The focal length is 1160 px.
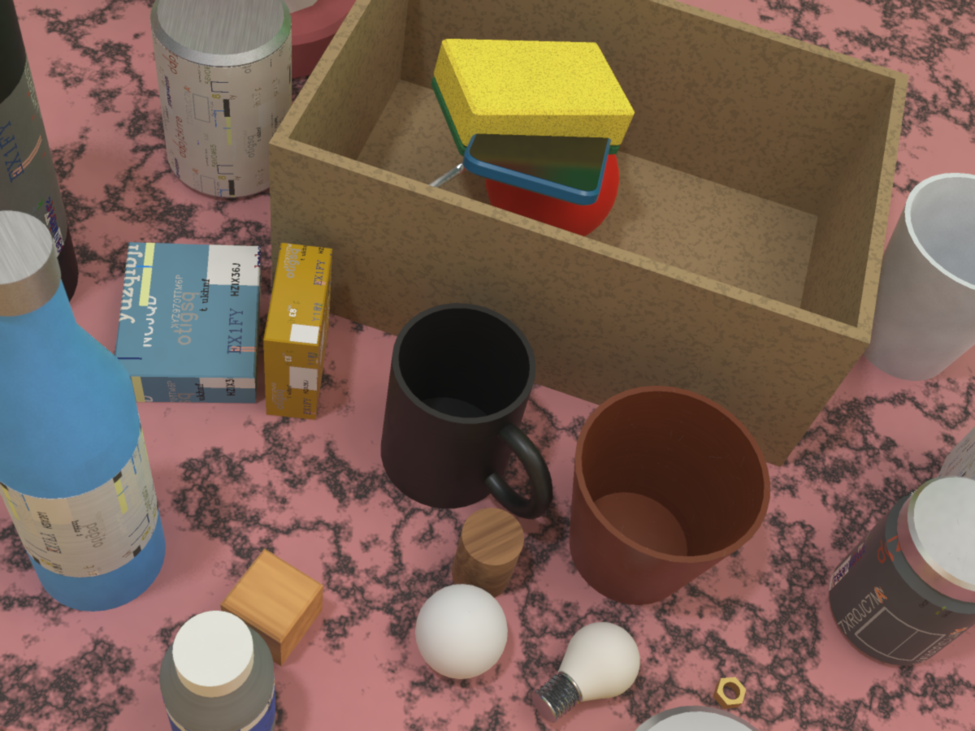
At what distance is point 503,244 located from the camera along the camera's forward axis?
56.2 cm

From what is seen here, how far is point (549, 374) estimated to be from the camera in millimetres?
636

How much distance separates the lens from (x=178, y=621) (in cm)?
54.3

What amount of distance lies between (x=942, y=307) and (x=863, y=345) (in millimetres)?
102

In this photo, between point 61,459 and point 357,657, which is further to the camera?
point 357,657

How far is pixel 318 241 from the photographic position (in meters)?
0.60

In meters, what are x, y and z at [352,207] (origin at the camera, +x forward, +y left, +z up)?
(0.575, 0.067, 0.079)

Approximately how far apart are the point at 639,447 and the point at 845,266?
0.494ft

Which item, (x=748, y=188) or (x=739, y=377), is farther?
(x=748, y=188)

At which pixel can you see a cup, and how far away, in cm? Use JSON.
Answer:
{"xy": [922, 290], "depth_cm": 61.7}

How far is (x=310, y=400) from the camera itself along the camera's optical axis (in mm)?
597

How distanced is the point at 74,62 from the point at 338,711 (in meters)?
0.45

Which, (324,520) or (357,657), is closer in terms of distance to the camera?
(357,657)

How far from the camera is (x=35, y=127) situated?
53.7 centimetres

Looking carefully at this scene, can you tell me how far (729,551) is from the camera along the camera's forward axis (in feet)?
1.68

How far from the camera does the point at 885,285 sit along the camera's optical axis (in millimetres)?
647

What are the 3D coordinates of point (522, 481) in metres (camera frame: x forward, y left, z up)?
(0.610, -0.018, -0.061)

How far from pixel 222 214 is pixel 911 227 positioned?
1.271 ft
